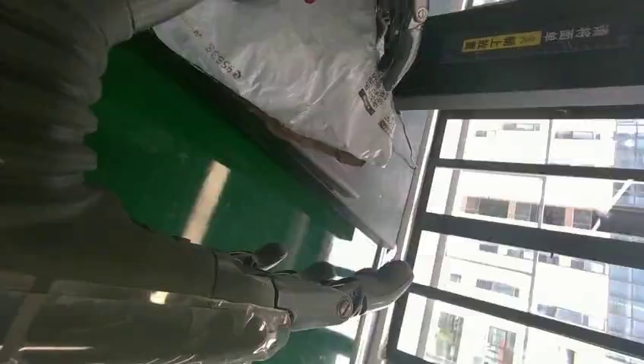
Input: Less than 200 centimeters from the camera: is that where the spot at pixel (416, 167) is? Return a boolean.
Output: true
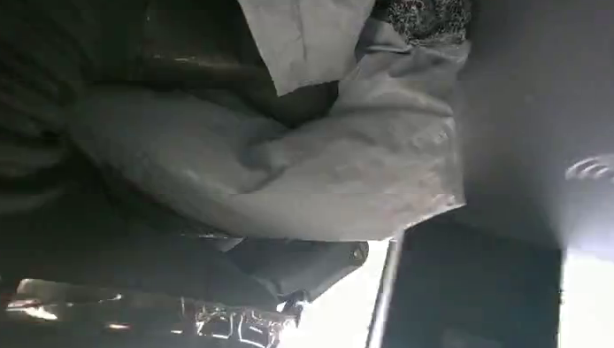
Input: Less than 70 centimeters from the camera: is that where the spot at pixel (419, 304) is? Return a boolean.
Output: true
